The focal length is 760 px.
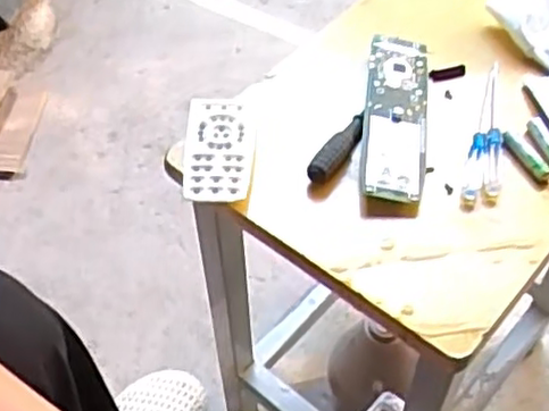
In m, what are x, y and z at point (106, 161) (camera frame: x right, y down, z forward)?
(-0.238, -0.062, 1.084)

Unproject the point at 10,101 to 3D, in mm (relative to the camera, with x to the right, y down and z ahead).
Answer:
(-386, -152, 1123)

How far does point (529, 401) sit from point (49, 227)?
0.641 meters

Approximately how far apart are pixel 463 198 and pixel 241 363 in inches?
14.13

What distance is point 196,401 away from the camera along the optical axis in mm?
825

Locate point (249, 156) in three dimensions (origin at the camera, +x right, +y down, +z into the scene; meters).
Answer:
(-0.016, -0.032, 0.488)

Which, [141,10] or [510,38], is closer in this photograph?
[510,38]

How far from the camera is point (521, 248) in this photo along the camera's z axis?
44.9cm

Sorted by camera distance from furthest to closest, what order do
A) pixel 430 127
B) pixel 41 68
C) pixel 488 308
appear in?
1. pixel 41 68
2. pixel 430 127
3. pixel 488 308

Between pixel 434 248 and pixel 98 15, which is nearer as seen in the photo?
pixel 434 248

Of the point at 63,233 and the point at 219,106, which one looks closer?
the point at 219,106

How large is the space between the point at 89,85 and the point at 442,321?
886 mm

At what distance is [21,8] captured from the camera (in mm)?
1219

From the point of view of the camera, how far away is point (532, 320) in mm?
802

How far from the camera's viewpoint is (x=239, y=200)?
0.470m

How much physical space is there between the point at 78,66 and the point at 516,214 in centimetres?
89.2

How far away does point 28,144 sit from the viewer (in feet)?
3.586

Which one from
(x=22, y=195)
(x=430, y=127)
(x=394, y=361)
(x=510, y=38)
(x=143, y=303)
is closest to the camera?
(x=430, y=127)

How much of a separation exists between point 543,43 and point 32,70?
0.859 m

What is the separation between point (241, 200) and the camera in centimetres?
47.0

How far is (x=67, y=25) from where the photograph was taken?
4.179 feet

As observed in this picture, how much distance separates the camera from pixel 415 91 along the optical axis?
0.525 metres

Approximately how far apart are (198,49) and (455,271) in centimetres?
85.4
